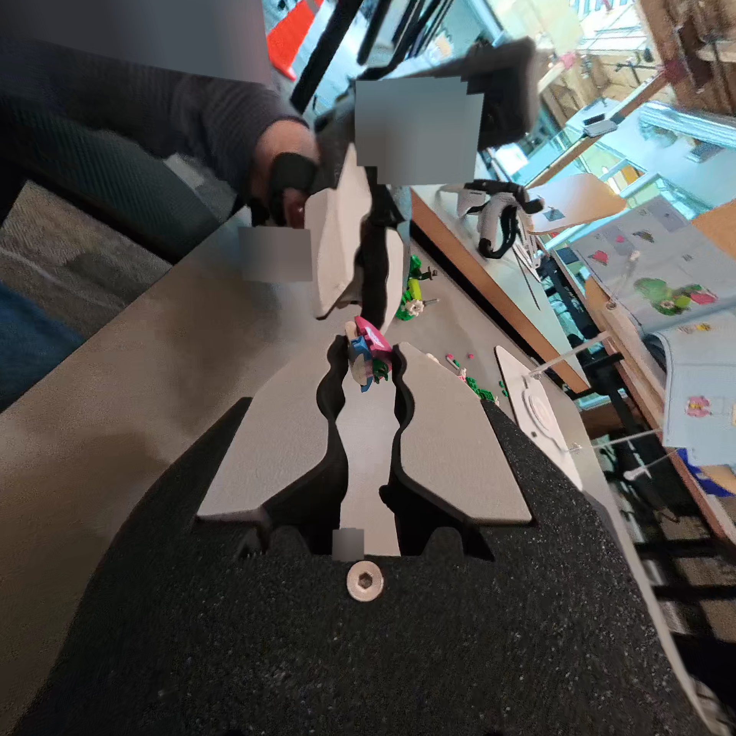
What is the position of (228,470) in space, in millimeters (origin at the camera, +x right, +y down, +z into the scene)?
(-32, 24, 71)

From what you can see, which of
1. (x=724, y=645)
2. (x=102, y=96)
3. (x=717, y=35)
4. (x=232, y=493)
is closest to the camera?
(x=232, y=493)

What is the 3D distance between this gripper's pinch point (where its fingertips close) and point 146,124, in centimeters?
21.2

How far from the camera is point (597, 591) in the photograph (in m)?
0.052

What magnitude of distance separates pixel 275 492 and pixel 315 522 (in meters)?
0.124

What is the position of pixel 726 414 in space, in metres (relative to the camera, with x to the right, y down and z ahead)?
(0.392, 0.051, 0.338)

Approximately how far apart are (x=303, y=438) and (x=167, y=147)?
0.251 m

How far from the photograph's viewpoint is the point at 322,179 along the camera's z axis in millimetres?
140

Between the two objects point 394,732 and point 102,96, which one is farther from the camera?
point 102,96

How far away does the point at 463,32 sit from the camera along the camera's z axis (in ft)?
14.147

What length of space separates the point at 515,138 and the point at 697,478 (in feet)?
6.607

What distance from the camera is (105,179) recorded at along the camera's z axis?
0.717 ft

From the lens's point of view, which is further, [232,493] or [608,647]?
[232,493]

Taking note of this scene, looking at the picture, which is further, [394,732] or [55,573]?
[55,573]

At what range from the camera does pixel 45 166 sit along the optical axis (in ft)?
0.653

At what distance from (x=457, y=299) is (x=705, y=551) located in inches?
74.39

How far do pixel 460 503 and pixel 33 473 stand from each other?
151mm

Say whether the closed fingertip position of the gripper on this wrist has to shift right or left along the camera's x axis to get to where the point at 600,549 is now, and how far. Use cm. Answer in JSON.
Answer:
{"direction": "right", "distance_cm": 4.3}

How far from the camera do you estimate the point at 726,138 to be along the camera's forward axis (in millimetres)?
3839

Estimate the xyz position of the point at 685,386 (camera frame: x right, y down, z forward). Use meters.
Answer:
(0.353, 0.020, 0.343)

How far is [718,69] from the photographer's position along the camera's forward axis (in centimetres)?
395.2

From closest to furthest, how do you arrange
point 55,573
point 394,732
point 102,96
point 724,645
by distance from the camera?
point 394,732 < point 55,573 < point 102,96 < point 724,645

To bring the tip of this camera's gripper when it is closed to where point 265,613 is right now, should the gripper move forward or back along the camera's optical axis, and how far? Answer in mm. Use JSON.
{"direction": "back", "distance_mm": 98}

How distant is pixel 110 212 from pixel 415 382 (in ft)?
0.827

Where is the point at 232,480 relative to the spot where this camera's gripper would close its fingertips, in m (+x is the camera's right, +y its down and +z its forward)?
(-0.031, 0.035, -0.074)

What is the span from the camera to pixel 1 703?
0.089m

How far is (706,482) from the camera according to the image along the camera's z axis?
141.9 cm
